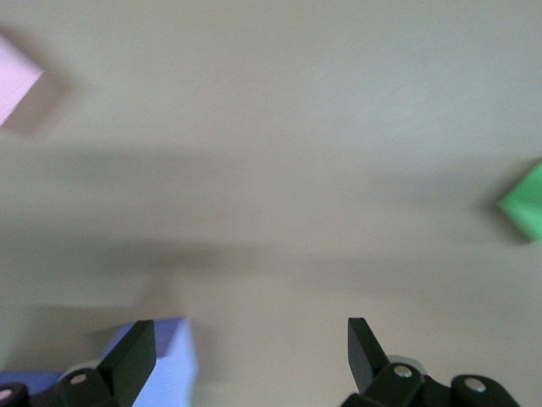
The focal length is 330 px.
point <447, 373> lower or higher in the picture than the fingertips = Lower.
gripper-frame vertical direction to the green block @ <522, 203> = Up.
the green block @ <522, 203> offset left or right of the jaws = Right: 24 centimetres.
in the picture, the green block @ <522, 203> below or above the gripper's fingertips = Above.
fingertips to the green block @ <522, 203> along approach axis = 14 centimetres.
